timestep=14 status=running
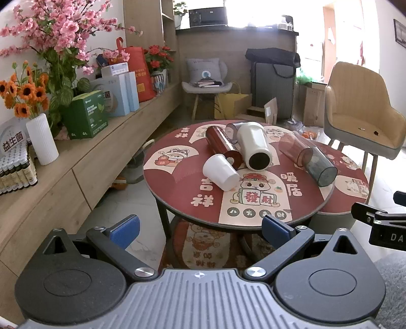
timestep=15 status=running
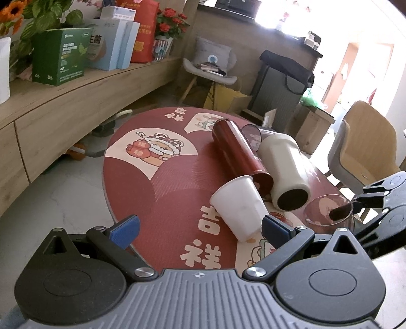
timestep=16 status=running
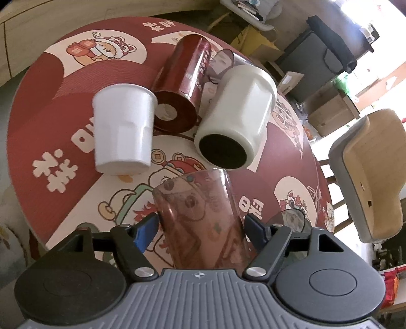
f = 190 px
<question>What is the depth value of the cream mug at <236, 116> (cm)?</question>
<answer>Roughly 17.9 cm</answer>
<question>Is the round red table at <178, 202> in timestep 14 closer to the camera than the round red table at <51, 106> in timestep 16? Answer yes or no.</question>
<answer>No</answer>
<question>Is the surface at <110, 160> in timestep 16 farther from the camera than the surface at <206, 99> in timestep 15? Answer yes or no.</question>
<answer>No</answer>
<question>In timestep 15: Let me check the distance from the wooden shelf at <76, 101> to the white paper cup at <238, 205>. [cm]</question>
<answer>Roughly 62.2 cm</answer>
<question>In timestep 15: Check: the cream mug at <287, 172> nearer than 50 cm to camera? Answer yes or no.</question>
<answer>Yes</answer>
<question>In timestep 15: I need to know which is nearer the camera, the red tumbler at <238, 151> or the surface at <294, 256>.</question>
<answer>The surface at <294, 256></answer>
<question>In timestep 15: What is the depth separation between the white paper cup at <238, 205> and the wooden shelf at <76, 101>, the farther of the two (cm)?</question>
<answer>Roughly 30.6 cm</answer>
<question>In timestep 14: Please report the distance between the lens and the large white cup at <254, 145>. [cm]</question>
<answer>Roughly 43.8 cm</answer>
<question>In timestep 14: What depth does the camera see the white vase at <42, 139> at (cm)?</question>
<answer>Roughly 51.6 cm</answer>
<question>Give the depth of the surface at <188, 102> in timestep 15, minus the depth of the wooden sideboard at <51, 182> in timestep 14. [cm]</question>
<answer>118.4 cm</answer>
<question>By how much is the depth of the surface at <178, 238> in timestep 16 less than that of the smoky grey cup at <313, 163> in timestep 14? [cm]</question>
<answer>27.9 cm</answer>
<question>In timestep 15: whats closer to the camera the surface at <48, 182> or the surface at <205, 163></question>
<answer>The surface at <205, 163></answer>
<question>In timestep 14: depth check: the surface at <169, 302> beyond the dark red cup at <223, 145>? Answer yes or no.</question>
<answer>No</answer>
